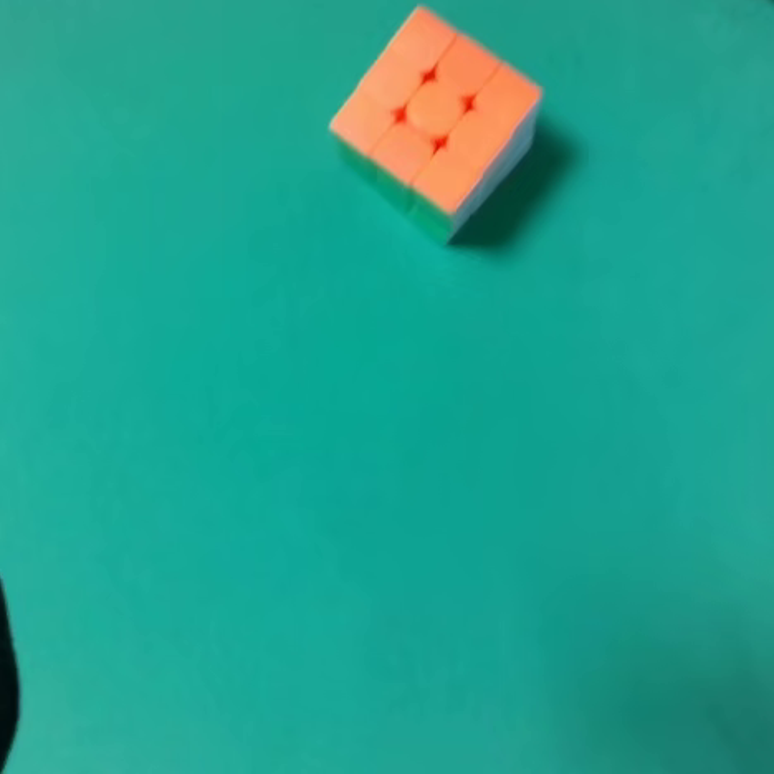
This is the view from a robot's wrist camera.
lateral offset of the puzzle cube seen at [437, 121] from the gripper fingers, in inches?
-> 0.7 inches right
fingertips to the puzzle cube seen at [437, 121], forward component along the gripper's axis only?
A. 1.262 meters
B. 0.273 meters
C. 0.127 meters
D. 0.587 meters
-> B.
